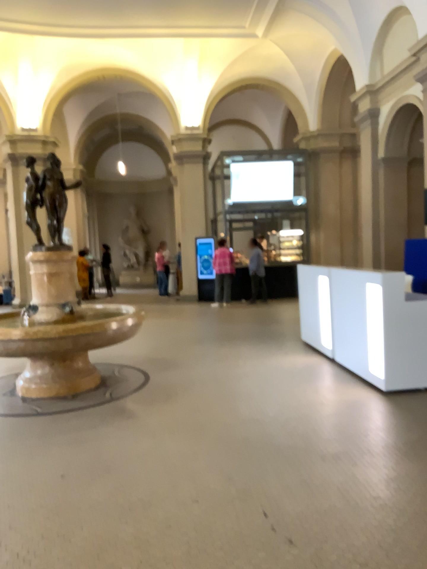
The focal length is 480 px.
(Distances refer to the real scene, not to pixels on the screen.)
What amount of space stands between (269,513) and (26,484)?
1.55 m

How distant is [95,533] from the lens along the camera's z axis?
2.48m

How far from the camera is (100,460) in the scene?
335cm

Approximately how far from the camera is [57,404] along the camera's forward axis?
4535mm

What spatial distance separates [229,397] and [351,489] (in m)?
1.93

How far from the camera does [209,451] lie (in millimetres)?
3445

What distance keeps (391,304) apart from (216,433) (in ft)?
6.62

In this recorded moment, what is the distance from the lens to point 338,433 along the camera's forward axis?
3670mm

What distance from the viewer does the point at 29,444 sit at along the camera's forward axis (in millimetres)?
3688

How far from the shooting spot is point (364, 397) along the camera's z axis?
4480 millimetres

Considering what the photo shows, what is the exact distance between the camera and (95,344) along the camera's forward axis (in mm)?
4660

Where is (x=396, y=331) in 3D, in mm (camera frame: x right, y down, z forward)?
(1689, 450, 4465)

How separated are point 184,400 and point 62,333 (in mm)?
1365

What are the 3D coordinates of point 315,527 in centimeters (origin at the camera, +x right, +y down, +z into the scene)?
(52, 125, 246)

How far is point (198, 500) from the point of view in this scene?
2.77 meters

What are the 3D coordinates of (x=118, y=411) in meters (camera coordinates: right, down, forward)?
(-0.88, 1.17, 4.37)
